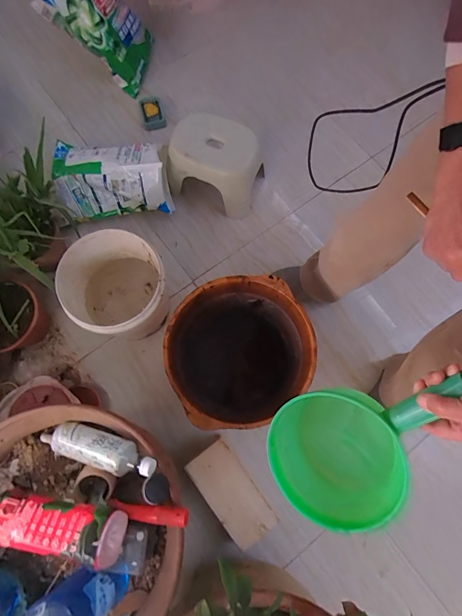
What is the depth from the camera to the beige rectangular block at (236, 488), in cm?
86.0
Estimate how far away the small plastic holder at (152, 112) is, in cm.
127.2
